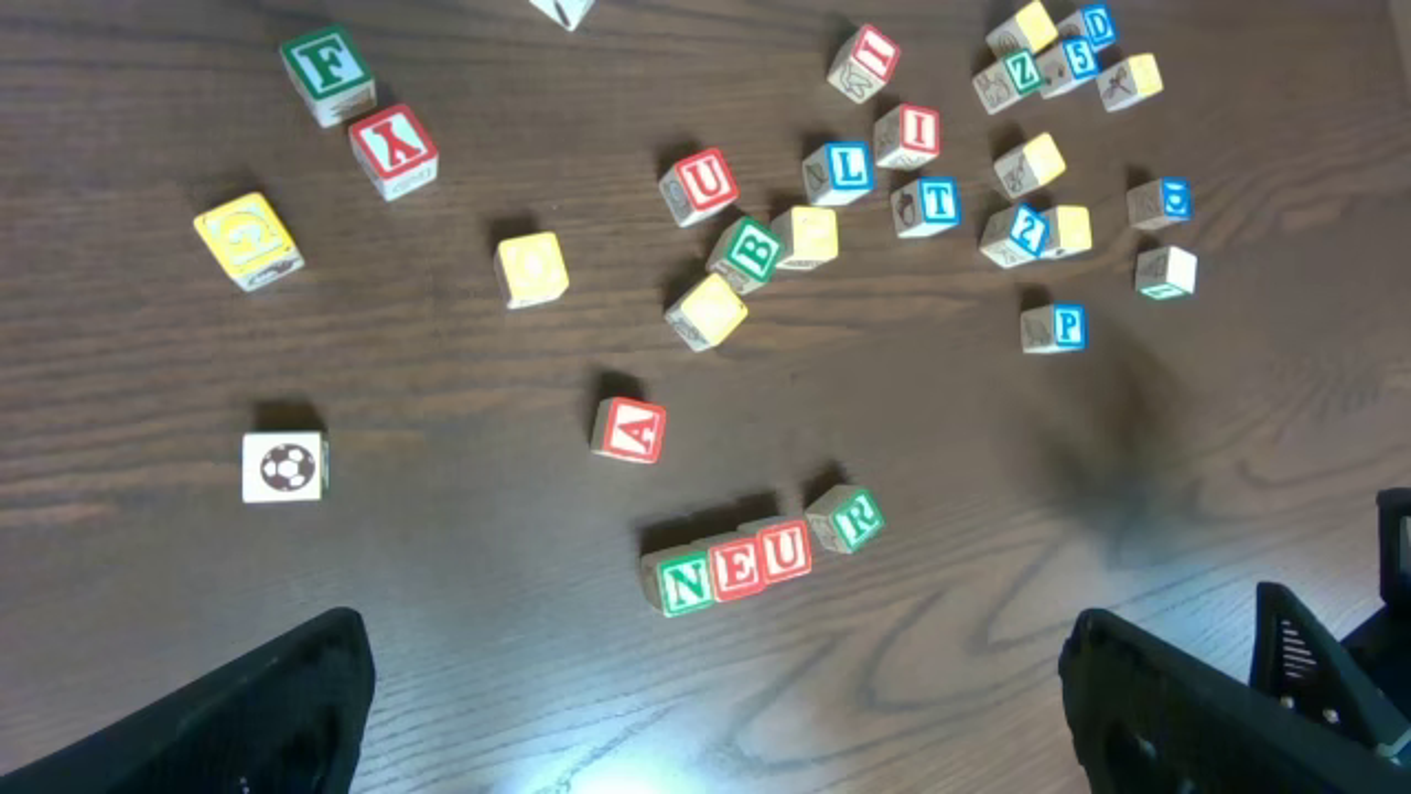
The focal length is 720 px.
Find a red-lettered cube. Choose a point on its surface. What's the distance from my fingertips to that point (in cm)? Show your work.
Where the fingertips would meet: pixel (703, 651), depth ≈ 9.5 cm
Red-lettered cube: pixel (629, 428), depth ≈ 37.4 cm
Ahead = object depth − fingertip depth = 37.4 − 9.5 = 27.9 cm
Right of the fingertips ≈ -4.1 cm
Down from the fingertips ≈ -1.7 cm
Total distance = √(ahead² + right² + down²) = √(27.9² + (-4.1)² + (-1.7)²) = 28.3 cm
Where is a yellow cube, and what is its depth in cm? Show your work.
Pixel: (532, 272)
Opposite edges: (522, 236), (539, 302)
Size in the image = √((539 − 522)² + (302 − 236)²) = 68 px
Real size ≈ 3.4 cm
Depth = focal length × real size / size in the image = 720 × 3.4 / 68 = 36.0 cm
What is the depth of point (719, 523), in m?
0.423
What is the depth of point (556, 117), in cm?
40.4
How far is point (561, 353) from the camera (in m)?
0.395
